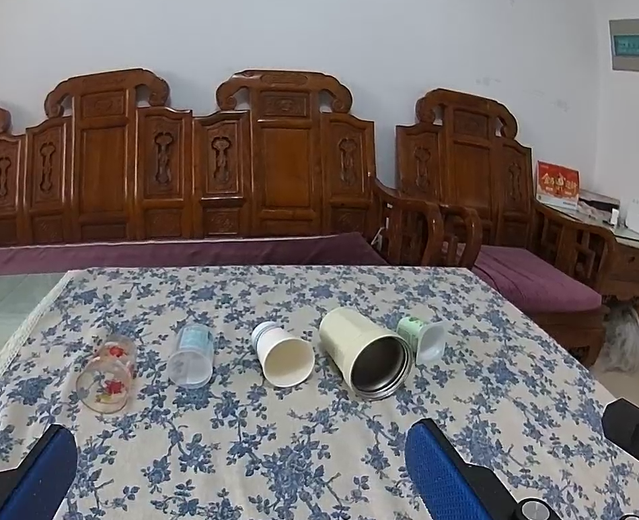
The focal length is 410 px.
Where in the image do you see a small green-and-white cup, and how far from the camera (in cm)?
(424, 336), 60.0 cm

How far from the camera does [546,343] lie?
2.307 feet

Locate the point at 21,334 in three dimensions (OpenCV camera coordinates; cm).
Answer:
(-49.7, 11.6, 55.6)

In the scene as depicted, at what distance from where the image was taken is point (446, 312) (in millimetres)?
790

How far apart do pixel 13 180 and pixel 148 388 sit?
1424mm

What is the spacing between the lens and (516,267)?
4.624 feet

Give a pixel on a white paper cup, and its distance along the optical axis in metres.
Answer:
(283, 355), 0.515 metres

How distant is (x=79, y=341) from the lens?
0.568m

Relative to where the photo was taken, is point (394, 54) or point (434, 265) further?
point (394, 54)

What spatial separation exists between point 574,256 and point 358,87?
1.107 metres

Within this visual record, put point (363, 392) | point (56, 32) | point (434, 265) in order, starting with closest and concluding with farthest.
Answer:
point (363, 392), point (434, 265), point (56, 32)

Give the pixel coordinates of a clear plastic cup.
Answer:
[190, 355]

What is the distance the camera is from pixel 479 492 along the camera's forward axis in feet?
0.261

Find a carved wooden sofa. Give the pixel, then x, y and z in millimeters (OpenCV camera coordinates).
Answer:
(175,176), at (-531, -327, 1478)

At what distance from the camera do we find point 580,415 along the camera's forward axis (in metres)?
0.498

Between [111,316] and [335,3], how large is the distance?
4.971ft

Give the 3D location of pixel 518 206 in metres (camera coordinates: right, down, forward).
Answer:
(0.929, -0.264, 1.749)

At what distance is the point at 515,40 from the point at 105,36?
183.9 cm

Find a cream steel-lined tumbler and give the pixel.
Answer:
(364, 350)

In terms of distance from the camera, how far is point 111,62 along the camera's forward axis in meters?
1.377

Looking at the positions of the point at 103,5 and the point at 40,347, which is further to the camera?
the point at 103,5

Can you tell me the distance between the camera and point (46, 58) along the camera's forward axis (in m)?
1.299

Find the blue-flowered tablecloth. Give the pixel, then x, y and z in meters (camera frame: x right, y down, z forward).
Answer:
(243, 492), at (-0.067, 0.223, 0.350)
